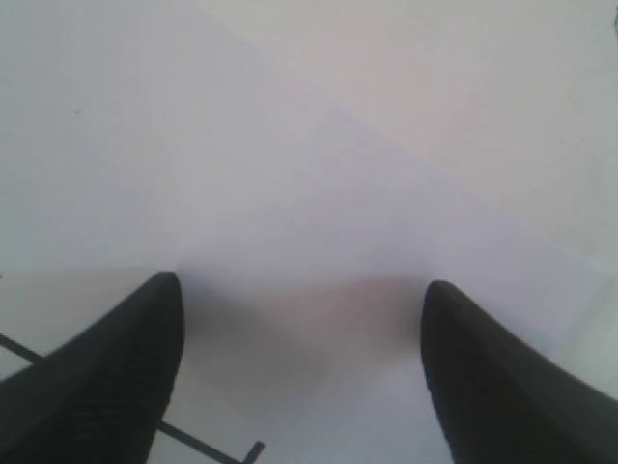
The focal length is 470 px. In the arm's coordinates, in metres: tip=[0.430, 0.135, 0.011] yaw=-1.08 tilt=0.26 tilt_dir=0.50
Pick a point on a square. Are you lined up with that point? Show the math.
Square: at (192, 440)
Where the gripper would land: (305, 330)
Error right in the image ≈ -0.030 m
Error up in the image ≈ -0.031 m
Image right, in the arm's axes = (cos(yaw), sin(yaw)) = (cos(-1.08), sin(-1.08)) = (0.471, -0.882)
Image up, in the arm's axes = (-sin(yaw), cos(yaw)) = (0.882, 0.471)
Move = error right × image right + error up × image up = -0.030 × (0.471, -0.882) + (-0.031) × (0.882, 0.471) = (-0.041, 0.012) m
Goal = tip + move = (0.430, 0.135) + (-0.041, 0.012) = (0.389, 0.147) m
Length of the move = √((-0.041)² + 0.012²) = 0.043 m
Lined up (within 0.02 m)? 0.043 ≥ 0.02, so no
